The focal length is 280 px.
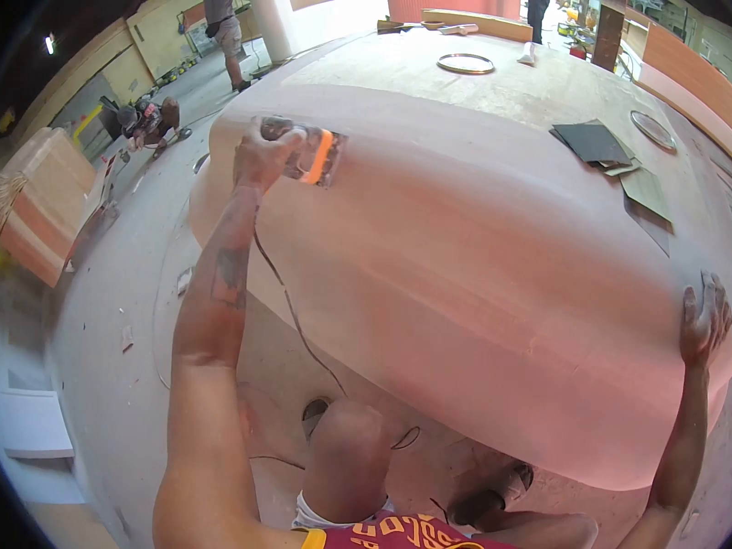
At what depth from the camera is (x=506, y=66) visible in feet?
1.681

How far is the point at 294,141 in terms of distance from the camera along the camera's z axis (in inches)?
13.64

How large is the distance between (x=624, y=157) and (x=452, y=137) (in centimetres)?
33.5

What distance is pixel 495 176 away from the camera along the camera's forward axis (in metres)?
0.338

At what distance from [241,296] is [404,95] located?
0.478 metres

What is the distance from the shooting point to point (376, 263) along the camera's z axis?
0.480 meters

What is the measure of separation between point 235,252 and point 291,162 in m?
0.177

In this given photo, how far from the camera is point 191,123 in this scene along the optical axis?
2084 millimetres

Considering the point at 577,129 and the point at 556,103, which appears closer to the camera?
the point at 577,129

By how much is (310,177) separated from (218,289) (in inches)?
9.83

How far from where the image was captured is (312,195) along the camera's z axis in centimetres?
52.3

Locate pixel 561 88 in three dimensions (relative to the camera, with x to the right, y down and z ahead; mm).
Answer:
(456, -450, 437)

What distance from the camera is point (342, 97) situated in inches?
20.29

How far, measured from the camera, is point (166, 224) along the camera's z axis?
1368 millimetres

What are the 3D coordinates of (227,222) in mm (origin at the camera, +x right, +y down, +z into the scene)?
(-168, -62, 307)

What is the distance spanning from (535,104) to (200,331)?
670 mm

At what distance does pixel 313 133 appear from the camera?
392 millimetres

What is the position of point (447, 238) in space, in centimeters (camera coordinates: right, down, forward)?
(11.9, -5.3, 40.1)

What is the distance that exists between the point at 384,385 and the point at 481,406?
19.1 centimetres
